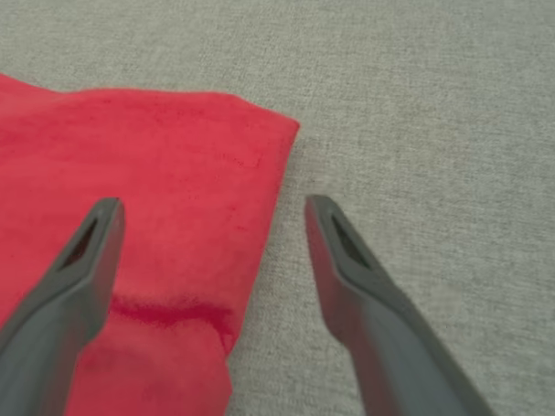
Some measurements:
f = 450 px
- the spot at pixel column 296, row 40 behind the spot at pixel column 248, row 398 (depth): 99 millimeters.
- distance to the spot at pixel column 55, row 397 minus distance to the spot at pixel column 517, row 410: -69 millimeters.
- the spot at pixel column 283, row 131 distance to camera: 172 millimeters.
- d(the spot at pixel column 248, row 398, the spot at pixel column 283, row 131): 93 millimeters.
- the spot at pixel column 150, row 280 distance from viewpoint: 124 millimeters.
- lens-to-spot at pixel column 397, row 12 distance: 254 millimeters.
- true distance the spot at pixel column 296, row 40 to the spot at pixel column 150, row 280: 162 millimeters.
